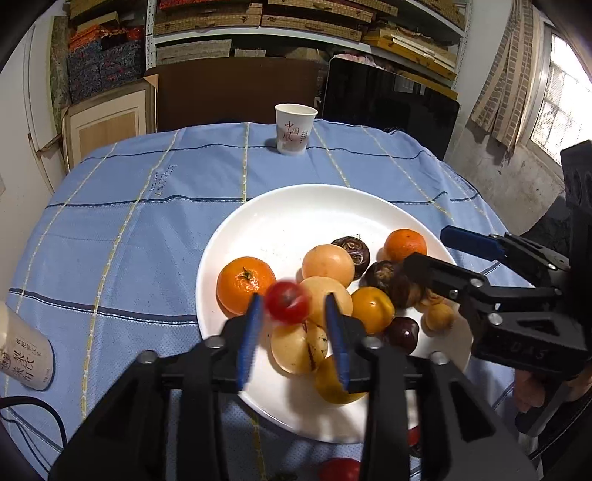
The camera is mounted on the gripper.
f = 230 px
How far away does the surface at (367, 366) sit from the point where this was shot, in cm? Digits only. 6.9
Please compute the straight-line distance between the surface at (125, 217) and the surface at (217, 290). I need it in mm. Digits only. 193
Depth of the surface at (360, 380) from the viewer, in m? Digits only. 0.063
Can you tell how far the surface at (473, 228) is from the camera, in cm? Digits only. 31.7
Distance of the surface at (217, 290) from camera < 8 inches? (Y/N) Y.
